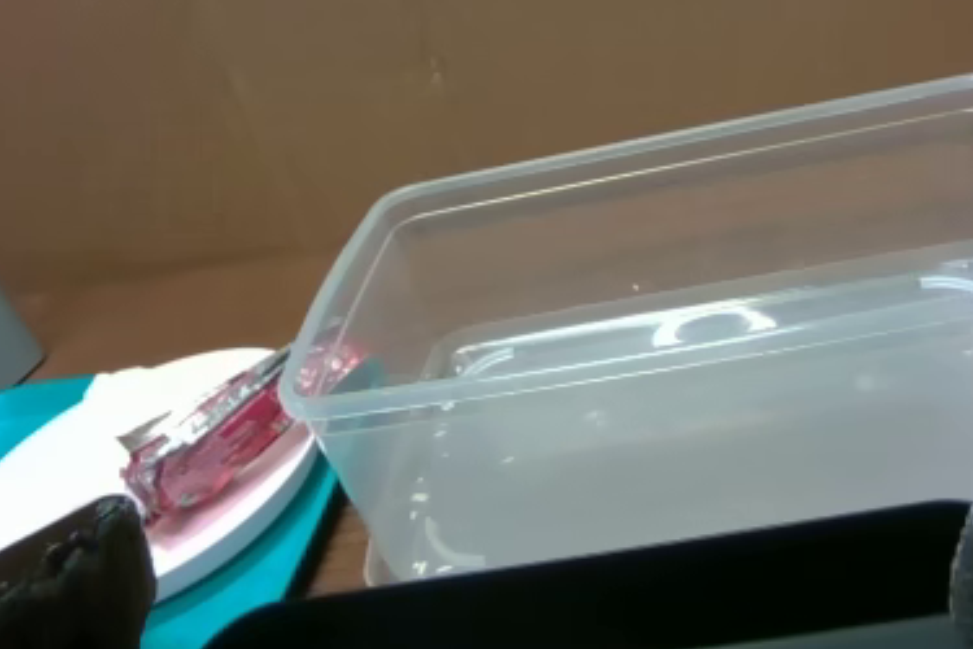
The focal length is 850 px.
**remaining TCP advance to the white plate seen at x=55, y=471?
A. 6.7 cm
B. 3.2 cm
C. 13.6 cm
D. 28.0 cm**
D.

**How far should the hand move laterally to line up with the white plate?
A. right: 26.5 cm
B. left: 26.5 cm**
B.

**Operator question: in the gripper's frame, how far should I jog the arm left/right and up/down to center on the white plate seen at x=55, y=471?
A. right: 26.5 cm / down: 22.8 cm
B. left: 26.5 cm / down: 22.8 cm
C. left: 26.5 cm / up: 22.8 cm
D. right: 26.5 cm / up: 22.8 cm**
B.

